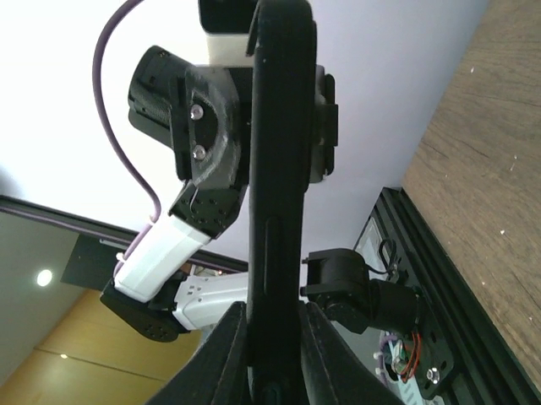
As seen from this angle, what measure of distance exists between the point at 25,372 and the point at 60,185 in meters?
3.451

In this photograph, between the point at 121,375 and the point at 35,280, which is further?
the point at 121,375

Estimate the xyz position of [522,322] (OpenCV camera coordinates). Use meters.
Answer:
(0.215, 0.102, 0.277)

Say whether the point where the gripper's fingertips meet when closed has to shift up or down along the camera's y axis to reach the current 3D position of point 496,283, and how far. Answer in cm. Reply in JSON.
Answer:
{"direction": "down", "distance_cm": 4.5}

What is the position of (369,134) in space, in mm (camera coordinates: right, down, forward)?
(195, -131, 634)

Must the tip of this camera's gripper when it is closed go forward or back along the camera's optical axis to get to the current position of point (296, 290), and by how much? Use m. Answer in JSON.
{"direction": "back", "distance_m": 0.018}

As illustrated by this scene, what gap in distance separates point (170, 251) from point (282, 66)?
34.3 cm

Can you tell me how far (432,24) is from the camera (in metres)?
0.538

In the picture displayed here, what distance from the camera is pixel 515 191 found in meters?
0.324

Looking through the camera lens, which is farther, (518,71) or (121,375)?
(121,375)

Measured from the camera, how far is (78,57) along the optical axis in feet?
2.013

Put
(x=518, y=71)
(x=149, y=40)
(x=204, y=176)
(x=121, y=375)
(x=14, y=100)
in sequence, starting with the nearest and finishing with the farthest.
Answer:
(x=204, y=176) < (x=518, y=71) < (x=149, y=40) < (x=14, y=100) < (x=121, y=375)

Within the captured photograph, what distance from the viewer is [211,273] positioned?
787mm

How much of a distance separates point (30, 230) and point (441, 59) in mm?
3216

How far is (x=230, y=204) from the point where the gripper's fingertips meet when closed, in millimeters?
221

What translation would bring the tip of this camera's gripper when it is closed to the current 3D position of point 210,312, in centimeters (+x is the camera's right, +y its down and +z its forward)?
(-8.0, 11.3, 34.4)

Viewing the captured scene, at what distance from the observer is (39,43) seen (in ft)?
1.993

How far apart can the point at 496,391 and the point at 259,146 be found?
343mm

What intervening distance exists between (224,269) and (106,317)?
133.81 inches

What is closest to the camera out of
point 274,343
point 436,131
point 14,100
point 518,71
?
point 274,343

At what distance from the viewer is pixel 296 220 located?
0.074 metres

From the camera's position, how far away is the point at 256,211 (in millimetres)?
74

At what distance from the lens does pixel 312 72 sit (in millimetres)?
68

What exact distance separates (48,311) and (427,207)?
386.1 cm

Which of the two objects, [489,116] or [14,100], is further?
[14,100]

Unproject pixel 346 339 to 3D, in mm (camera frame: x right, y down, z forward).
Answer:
(154, 274, 655)

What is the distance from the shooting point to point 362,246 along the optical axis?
0.702m
